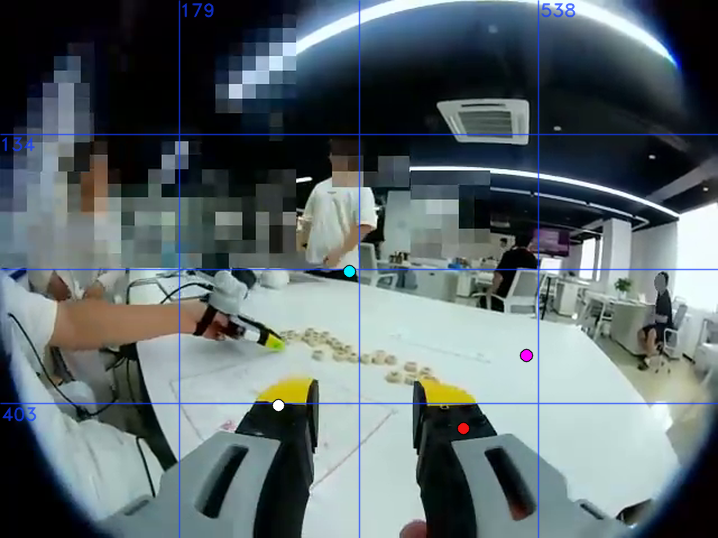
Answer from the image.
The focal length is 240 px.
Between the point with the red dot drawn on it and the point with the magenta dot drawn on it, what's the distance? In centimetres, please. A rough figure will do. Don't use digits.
Sixty-three centimetres
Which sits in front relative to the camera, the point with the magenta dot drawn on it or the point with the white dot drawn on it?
The point with the white dot drawn on it
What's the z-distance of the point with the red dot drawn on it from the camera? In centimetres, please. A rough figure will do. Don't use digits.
Six centimetres
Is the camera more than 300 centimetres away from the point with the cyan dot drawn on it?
No
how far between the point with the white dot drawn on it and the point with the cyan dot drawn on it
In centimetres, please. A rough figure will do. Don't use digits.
One hundred forty-four centimetres
